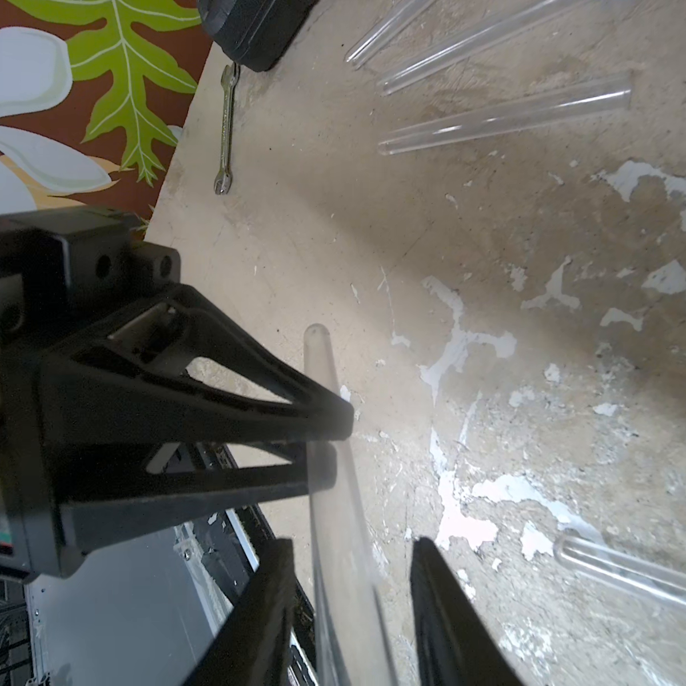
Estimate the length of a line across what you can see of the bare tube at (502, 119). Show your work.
Physical span ≈ 15.1 cm
Opposite edges: (379, 149), (631, 88)
Span in the image = √((631 - 379)² + (149 - 88)²) = 259 px
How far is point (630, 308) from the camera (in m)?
0.17
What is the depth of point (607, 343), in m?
0.18
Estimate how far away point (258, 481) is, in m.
0.12
